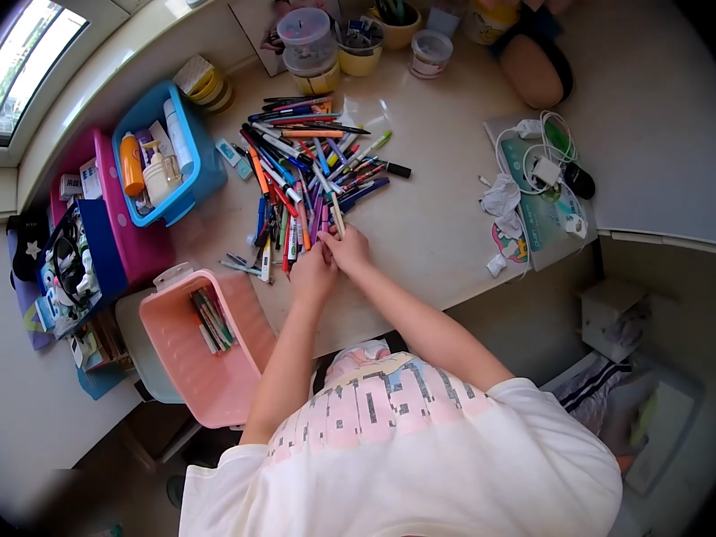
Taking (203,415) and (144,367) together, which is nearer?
(203,415)

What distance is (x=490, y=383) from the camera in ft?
0.954

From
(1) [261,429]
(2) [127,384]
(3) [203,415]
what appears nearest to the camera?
(1) [261,429]

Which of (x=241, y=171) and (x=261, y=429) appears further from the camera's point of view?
(x=241, y=171)

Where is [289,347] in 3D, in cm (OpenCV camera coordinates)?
(-10.6, 12.2, 40.6)

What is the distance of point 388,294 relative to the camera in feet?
1.375

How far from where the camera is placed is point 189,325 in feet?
1.740

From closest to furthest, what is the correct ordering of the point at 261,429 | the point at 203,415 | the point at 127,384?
the point at 261,429
the point at 203,415
the point at 127,384

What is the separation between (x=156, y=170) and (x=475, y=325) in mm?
1603

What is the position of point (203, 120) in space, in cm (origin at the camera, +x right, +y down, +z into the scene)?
(-35.2, -34.0, 48.9)

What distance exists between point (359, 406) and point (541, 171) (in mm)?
596

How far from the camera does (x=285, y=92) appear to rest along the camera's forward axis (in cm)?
50.4

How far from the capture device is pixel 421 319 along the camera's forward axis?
1.240 feet

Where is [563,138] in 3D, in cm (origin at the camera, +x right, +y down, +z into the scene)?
(51.1, -32.2, 48.2)

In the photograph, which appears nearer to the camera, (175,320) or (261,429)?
(261,429)

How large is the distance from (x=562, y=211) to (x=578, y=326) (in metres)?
1.219

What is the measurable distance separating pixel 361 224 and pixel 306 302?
203mm

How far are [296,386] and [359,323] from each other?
9.81 inches

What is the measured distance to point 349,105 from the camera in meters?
1.280

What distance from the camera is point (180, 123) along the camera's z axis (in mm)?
382

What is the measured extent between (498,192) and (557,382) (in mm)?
1371

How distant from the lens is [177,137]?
39.4 cm

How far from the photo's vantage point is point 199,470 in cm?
23.5
